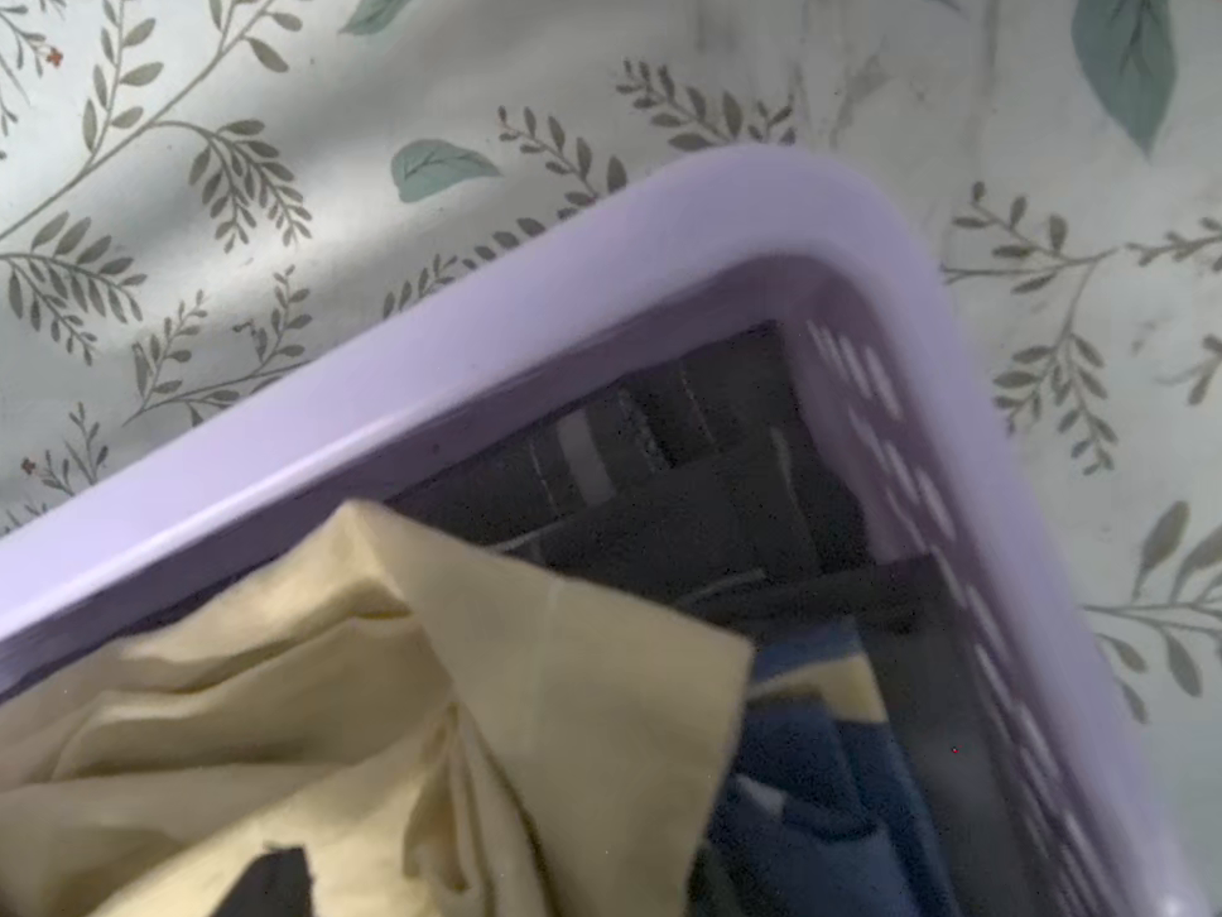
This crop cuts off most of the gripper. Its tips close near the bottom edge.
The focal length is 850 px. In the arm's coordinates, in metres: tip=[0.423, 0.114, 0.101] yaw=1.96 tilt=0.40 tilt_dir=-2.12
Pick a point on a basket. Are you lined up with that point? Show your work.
Basket: pixel (251, 445)
Going straight down, the gripper lands at: (623, 606)
Error right in the image ~ -0.034 m
Error up in the image ~ 0.045 m
Image right, in the arm's axes = (cos(yaw), sin(yaw)) = (cos(1.96), sin(1.96)) = (-0.379, 0.925)
Image up, in the arm's axes = (-sin(yaw), cos(yaw)) = (-0.925, -0.379)
Move = error right * image right + error up * image up = -0.034 * (-0.379, 0.925) + 0.045 * (-0.925, -0.379) = (-0.029, -0.049) m
Target = tip + move = (0.423, 0.114) + (-0.029, -0.049) = (0.394, 0.065) m
Distance to move = sqrt((-0.029)**2 + (-0.049)**2) = 0.057 m
Lined up (within 0.02 m)? 0.057 >= 0.02, so no
